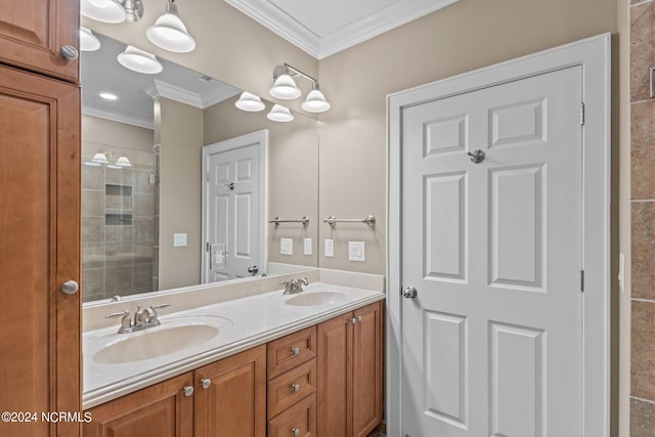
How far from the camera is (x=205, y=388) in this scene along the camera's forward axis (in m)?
1.07

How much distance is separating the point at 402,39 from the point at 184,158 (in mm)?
1455

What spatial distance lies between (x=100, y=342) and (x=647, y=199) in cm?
180

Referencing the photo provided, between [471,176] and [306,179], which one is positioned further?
[306,179]

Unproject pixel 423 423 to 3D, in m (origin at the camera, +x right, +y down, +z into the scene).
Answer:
(0.54, 1.16, 1.84)

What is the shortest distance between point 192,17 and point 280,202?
113 cm

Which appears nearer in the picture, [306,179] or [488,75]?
[488,75]

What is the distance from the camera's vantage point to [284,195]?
7.33 ft

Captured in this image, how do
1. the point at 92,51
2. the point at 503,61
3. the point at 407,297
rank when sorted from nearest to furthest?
the point at 92,51, the point at 503,61, the point at 407,297

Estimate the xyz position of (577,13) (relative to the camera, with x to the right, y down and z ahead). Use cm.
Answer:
(111, -91, 144)

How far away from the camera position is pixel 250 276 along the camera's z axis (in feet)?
6.46

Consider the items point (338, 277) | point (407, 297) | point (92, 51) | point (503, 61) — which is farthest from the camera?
point (338, 277)

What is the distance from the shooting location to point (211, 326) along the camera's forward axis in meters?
1.39

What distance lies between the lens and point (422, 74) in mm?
1895

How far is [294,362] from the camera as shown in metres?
1.42

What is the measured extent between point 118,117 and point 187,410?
3.97ft

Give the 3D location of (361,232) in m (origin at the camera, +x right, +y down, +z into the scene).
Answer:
(0.23, 0.09, 2.14)

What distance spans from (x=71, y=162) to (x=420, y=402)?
77.1 inches

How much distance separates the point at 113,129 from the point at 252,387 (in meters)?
1.21

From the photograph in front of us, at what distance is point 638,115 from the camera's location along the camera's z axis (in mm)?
934

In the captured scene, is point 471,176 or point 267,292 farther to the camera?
point 267,292

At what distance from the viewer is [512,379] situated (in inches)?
61.7

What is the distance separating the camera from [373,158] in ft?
6.85
